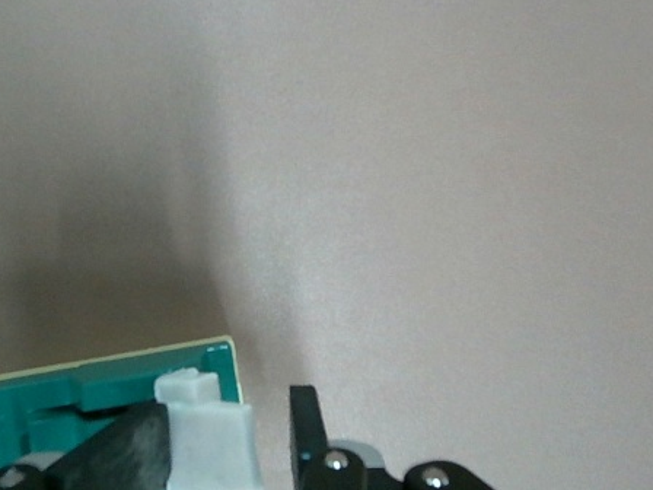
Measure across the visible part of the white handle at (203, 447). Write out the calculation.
Actual span: about 2.2 cm
Edge pixels: (170, 451), (254, 441)
Span in pixels = sqrt((254 - 170)^2 + (451 - 441)^2) = 85 px
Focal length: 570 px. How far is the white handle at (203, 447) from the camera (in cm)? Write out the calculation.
Depth = focal length * actual span / span in pixels = 570 * 2.2 / 85 = 14.8 cm
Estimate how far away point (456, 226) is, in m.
0.225
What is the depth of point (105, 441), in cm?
12.9
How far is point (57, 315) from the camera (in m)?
0.204
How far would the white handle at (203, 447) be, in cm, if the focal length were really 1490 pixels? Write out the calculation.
Depth = focal length * actual span / span in pixels = 1490 * 2.2 / 85 = 38.6 cm
